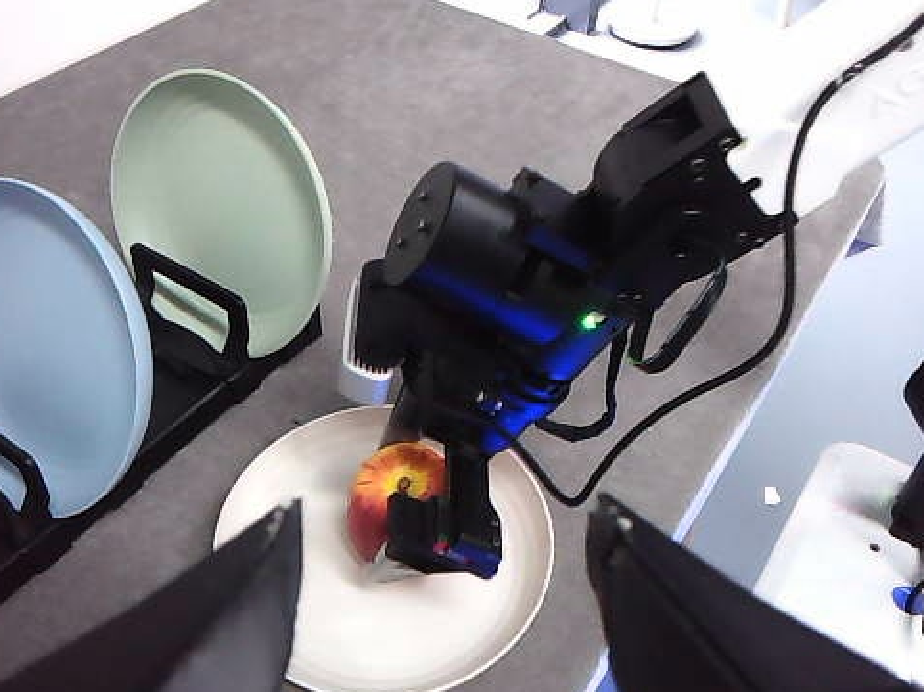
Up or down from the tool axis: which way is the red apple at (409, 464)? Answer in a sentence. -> In the gripper's frame, pointing straight at the red apple at (409, 464) requires the gripper to move down.
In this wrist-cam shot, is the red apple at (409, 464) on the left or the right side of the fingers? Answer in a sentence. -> Relative to the end effector, the red apple at (409, 464) falls on the left.
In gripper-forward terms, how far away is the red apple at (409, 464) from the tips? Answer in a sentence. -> In the pointing direction, the distance still to close between the jaws and the red apple at (409, 464) is 12.8 inches.
